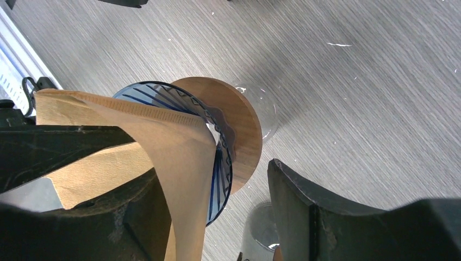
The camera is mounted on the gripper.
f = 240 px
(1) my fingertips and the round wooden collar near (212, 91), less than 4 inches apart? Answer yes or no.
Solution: Yes.
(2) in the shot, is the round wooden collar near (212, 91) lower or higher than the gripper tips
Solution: Higher.
